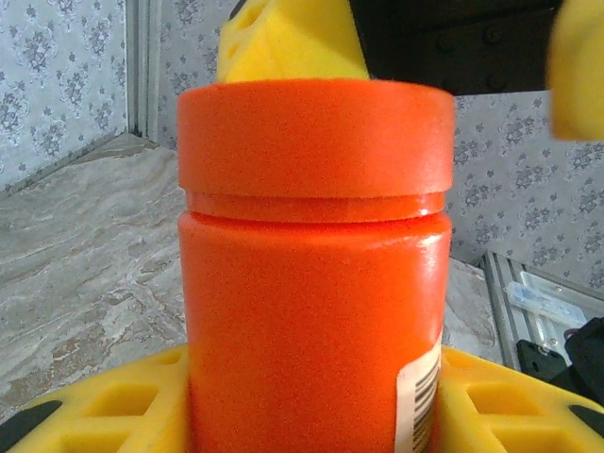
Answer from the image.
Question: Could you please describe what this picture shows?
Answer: A close-up view shows an orange bottle with an orange lid between yellow gripper fingers, with a marbled grey surface and floral-patterned walls behind it.

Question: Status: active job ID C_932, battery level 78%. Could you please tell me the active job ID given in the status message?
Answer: C_932

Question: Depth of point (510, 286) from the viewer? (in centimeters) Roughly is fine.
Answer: 62 centimeters

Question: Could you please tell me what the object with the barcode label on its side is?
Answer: It is a bottle with a lid.

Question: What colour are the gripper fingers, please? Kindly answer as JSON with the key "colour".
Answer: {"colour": "yellow"}

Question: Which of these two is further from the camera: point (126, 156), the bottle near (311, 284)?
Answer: point (126, 156)

